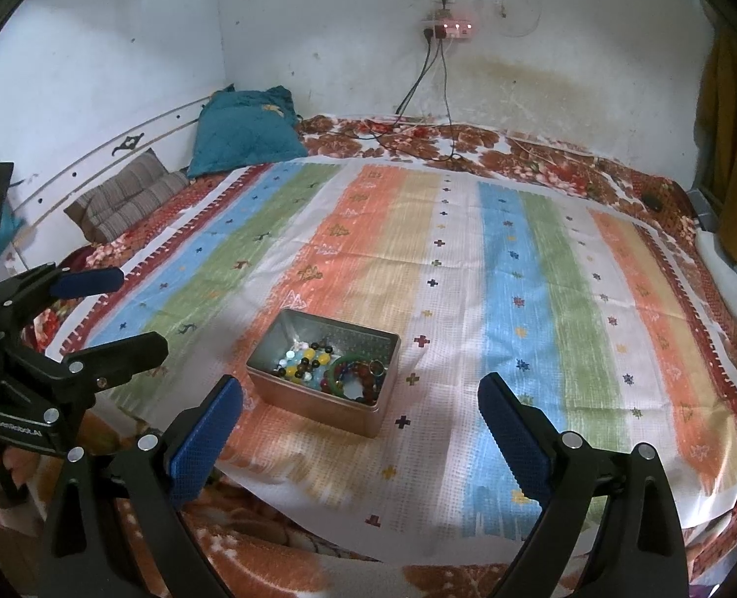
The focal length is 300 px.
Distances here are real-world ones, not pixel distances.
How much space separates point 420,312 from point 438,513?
0.862 feet

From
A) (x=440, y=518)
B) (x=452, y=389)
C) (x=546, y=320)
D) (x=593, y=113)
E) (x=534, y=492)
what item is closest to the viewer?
(x=534, y=492)

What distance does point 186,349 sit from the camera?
0.36 meters

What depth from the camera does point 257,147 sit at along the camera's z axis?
0.82 m

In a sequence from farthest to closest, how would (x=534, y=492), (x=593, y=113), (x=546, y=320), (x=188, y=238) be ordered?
(x=593, y=113), (x=188, y=238), (x=546, y=320), (x=534, y=492)

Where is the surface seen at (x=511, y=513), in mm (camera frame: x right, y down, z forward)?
(136, 202, 208)

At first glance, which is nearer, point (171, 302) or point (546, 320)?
point (546, 320)

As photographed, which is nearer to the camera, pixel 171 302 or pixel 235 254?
pixel 171 302

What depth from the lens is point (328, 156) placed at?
0.86 m

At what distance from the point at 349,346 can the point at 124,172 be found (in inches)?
35.31

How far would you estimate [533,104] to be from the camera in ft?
2.58

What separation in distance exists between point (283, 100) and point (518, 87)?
3.012ft

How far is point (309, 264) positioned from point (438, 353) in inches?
10.02

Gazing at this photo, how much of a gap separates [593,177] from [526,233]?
1.736 feet

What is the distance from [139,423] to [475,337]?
388 mm

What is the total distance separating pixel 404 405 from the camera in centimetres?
30.9

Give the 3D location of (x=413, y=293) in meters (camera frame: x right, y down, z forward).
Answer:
(0.066, -0.008, 0.439)

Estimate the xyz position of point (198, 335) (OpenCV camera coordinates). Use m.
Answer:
(-0.238, 0.052, 0.375)

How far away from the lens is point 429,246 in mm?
523

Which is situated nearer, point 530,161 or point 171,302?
point 171,302

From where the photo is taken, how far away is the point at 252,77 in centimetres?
98.7

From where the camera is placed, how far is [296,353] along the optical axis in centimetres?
36.1

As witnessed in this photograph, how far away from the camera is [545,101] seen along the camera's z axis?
2.494 ft
